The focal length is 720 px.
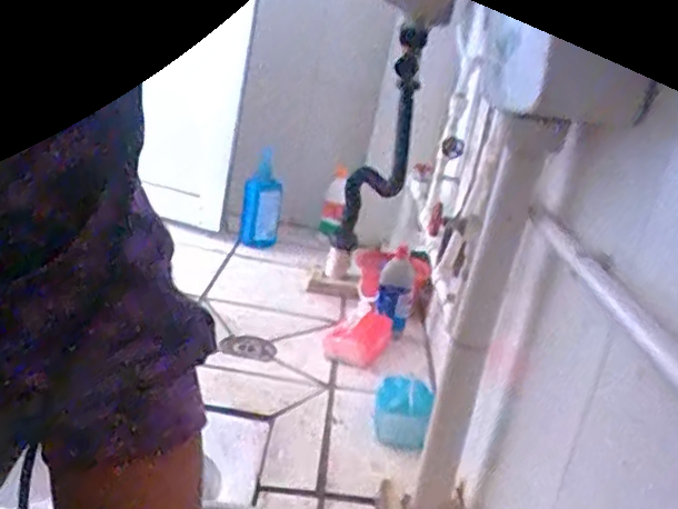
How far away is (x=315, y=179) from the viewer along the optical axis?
2.05m

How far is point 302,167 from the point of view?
82.25 inches

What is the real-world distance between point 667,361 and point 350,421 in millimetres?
799

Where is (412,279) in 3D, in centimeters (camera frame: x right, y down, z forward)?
(15.4, 5.2, 150.5)

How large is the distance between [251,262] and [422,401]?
88.3 centimetres

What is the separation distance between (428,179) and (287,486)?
2.828 ft

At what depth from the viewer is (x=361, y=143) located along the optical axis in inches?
72.44

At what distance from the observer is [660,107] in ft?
1.87

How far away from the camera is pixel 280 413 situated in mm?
1206

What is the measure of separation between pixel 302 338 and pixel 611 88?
2.958ft

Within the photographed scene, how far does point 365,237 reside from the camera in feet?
6.30

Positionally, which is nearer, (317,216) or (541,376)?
(541,376)

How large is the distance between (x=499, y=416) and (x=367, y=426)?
12.23 inches

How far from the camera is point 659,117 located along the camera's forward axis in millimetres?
573

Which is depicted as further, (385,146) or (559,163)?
(385,146)

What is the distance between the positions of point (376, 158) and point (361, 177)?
0.09m

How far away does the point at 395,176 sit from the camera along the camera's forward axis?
63.27 inches

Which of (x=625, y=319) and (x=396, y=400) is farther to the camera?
(x=396, y=400)

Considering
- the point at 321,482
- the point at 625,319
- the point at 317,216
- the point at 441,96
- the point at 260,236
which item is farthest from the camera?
the point at 317,216

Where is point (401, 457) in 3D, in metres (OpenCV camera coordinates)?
(0.092, 0.296, 1.051)

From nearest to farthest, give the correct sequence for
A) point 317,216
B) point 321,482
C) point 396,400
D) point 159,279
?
1. point 159,279
2. point 321,482
3. point 396,400
4. point 317,216

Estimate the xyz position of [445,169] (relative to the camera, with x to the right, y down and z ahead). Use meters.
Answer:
(0.235, -0.188, 1.596)

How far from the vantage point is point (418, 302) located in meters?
1.54
